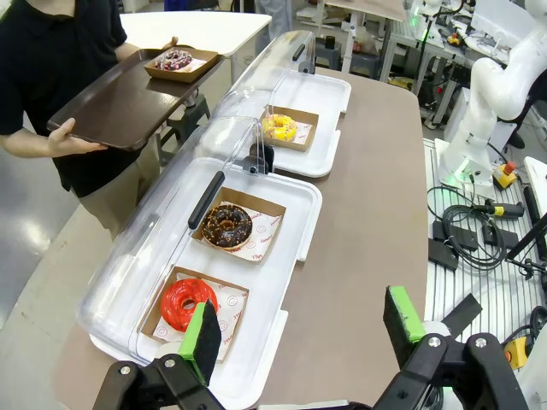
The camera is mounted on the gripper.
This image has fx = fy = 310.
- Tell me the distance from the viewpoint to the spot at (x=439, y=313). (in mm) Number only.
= 647
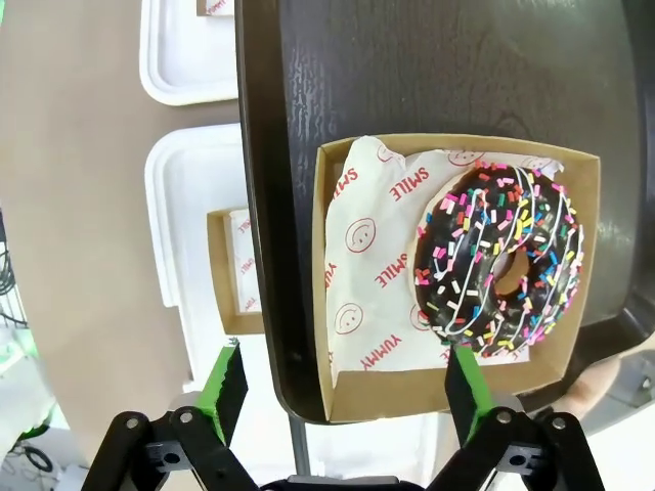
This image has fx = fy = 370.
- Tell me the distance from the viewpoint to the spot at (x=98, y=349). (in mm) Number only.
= 408
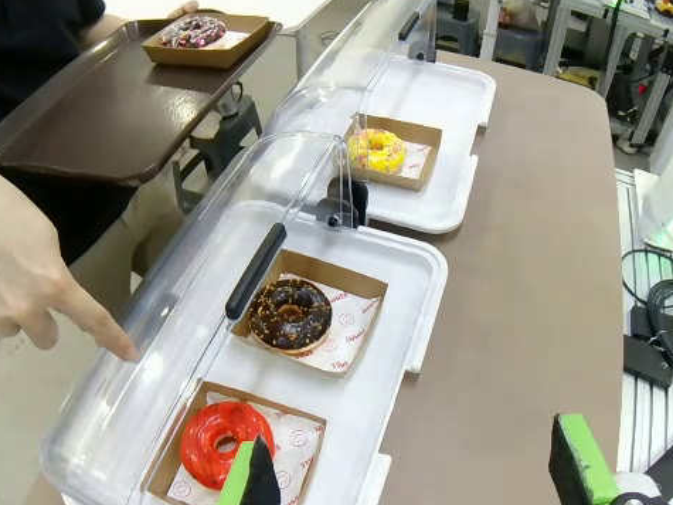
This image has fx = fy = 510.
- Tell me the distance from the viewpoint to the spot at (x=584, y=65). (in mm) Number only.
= 2615
